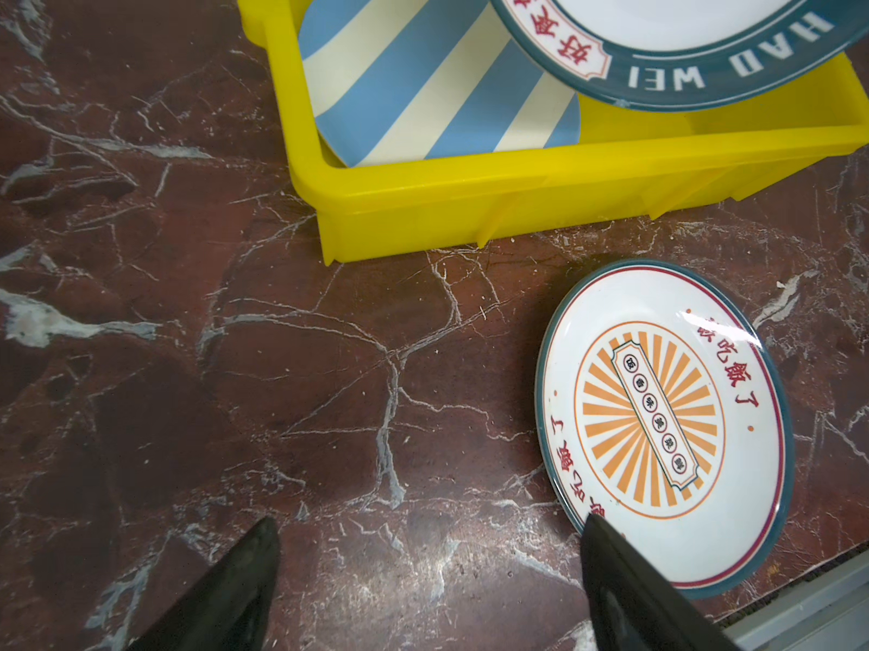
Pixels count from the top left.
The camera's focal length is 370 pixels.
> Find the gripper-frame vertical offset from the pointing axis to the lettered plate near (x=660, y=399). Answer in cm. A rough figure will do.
down 7
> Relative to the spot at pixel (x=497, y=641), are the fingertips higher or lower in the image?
higher
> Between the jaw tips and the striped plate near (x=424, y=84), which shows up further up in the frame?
the striped plate near (x=424, y=84)
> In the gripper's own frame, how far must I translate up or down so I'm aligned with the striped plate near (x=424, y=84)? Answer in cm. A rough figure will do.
up 11
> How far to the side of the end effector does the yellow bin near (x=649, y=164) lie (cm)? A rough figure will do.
right 11
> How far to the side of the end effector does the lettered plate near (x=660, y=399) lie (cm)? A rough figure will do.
right 17
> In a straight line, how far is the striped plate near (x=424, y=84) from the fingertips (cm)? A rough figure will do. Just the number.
26
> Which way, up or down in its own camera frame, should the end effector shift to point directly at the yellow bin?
up
